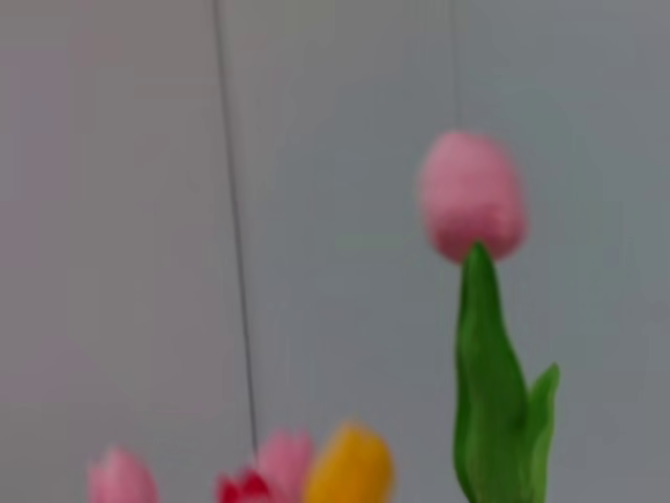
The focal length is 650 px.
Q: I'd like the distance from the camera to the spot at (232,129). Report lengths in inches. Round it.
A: 35in
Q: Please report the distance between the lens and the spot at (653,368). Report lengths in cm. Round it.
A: 57cm
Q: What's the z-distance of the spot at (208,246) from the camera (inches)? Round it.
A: 35in
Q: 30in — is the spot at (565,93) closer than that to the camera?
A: yes
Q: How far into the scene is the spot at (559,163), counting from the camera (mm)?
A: 599mm
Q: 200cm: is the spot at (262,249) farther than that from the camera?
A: no
